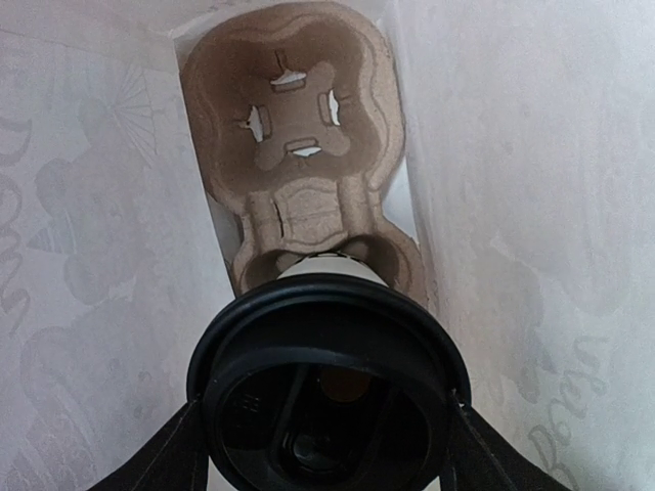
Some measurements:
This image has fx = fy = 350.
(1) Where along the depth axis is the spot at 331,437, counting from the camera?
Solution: 8.9cm
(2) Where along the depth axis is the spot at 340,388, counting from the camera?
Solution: 8.8cm
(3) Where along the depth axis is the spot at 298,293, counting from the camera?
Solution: 9.0cm
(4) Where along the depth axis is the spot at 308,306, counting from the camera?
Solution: 9.0cm
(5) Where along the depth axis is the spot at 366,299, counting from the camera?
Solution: 8.9cm
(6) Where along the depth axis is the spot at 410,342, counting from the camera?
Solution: 8.7cm
